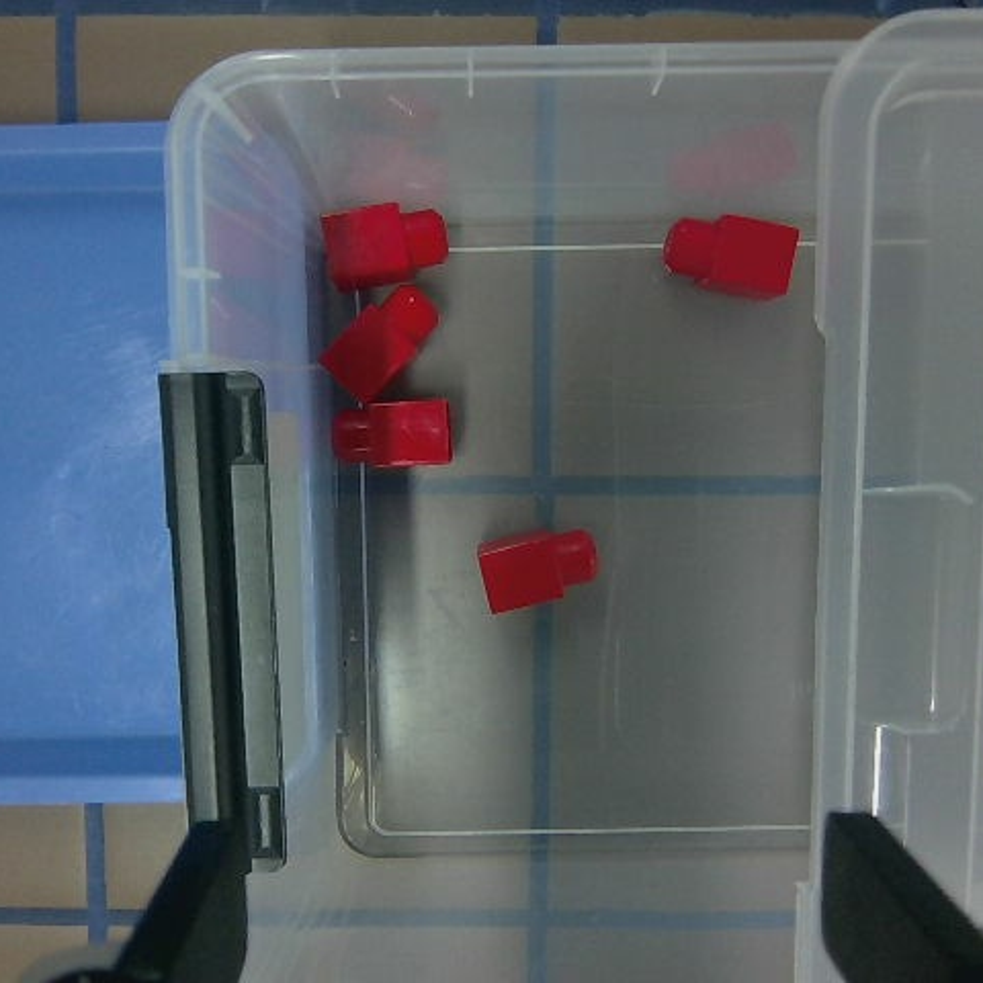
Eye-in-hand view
Which side would I find the red blocks on relative to my fingers, left or right? Answer in a sentence. Answer: It's right for the red blocks.
Is the red blocks still farther away than 53 centimeters along the line the tool tip is pointing? Answer: No
